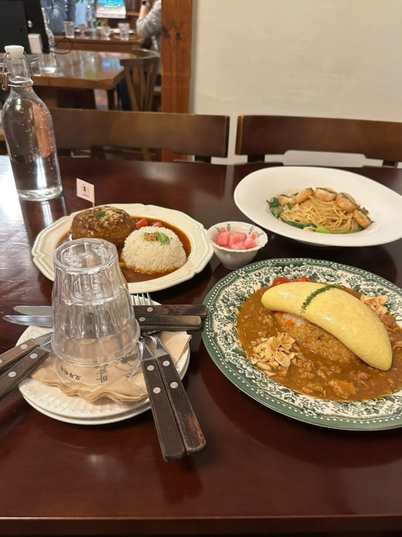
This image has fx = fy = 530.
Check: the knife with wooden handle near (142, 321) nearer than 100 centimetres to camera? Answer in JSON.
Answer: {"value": true}
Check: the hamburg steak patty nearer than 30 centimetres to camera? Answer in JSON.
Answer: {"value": false}
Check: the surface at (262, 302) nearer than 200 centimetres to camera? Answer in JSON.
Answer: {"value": true}
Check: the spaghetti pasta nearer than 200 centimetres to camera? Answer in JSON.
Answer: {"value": true}
